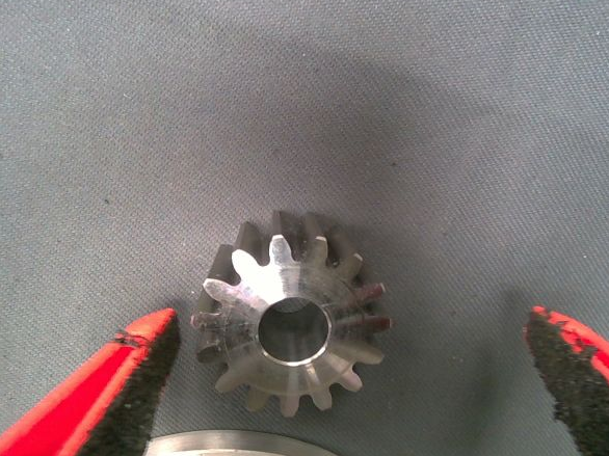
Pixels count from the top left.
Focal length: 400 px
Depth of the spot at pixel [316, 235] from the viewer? Roughly 8.0 cm.
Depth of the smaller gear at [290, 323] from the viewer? Roughly 9.7 cm.
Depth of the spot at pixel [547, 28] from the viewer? Roughly 9.2 cm.
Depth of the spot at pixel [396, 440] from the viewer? Roughly 11.9 cm.
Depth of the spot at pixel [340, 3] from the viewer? Roughly 8.8 cm.
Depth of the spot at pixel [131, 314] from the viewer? Roughly 10.3 cm.
